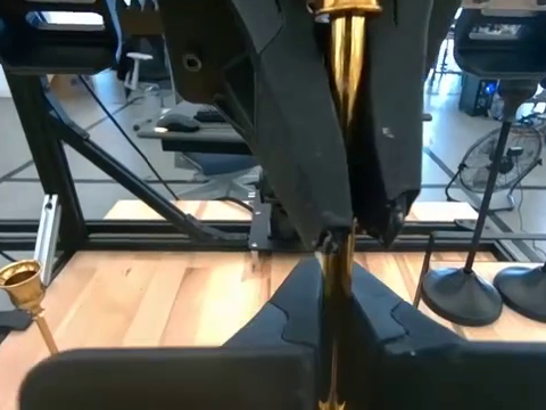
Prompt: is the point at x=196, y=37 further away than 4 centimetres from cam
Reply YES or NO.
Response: YES.

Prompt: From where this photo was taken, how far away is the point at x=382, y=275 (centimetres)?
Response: 58.0 centimetres.

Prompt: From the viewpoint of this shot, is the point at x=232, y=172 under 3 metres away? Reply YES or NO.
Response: YES.

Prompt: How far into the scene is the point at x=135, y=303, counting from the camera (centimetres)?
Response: 53.1 centimetres.

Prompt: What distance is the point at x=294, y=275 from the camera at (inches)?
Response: 3.5 inches.

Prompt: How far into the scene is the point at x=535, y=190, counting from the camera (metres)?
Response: 2.741 metres.

